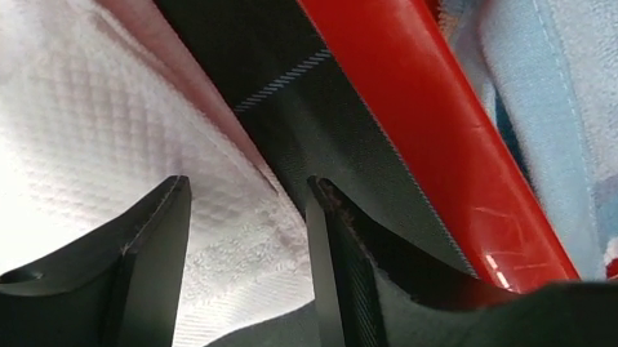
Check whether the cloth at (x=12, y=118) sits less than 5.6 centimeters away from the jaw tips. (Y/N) N.
